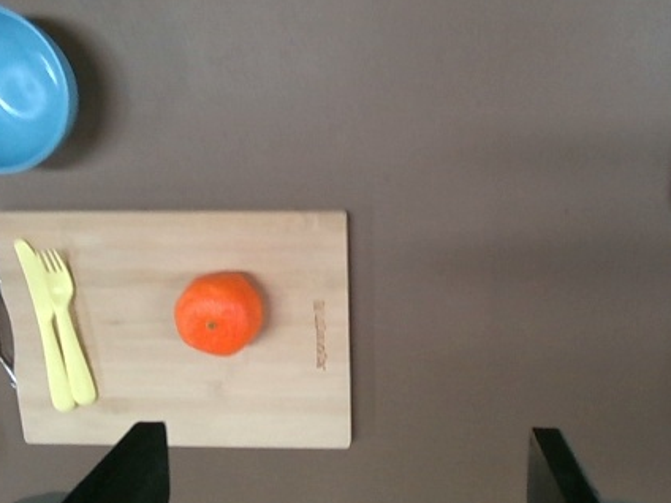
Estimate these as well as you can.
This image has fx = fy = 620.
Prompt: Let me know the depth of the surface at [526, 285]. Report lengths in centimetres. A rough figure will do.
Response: 57 centimetres

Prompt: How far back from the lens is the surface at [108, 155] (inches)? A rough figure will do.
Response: 23 inches

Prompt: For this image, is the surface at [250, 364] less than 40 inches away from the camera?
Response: yep

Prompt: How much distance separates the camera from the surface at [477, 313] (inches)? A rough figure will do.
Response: 23 inches

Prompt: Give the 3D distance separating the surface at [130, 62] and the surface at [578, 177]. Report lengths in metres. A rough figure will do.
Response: 0.41 metres

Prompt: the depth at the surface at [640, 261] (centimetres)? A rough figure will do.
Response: 55 centimetres

